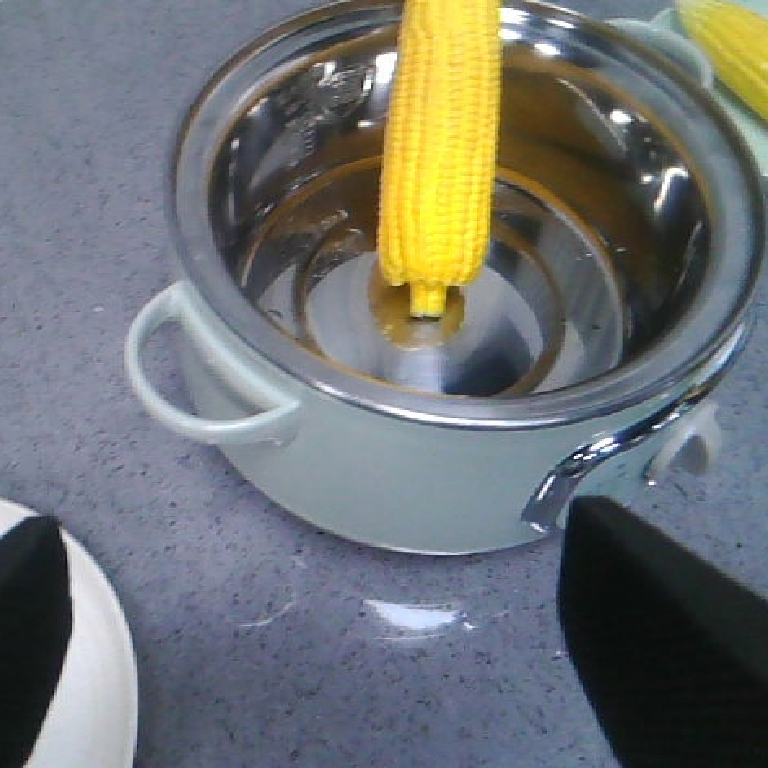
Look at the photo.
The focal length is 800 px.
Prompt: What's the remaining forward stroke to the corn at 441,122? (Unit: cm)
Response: 26.9 cm in the pointing direction.

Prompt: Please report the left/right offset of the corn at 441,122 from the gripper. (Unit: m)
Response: From here, 0.061 m right.

